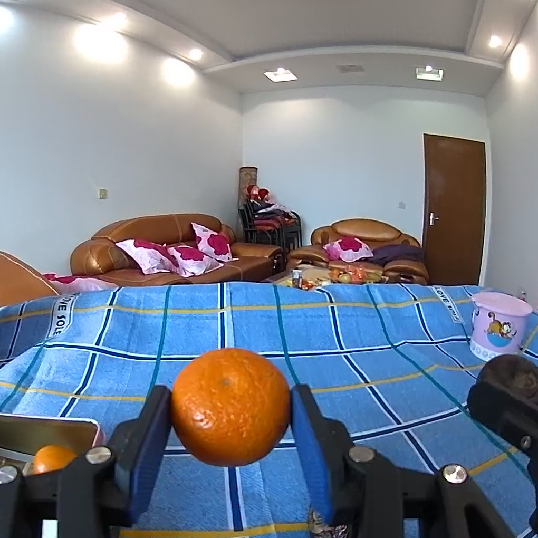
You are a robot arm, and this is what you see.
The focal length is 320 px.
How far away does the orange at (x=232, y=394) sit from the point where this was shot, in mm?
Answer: 105
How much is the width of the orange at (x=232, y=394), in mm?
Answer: 41
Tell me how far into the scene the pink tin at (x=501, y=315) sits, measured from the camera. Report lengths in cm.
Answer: 32.0
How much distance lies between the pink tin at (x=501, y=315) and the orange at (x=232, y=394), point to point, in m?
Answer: 0.424
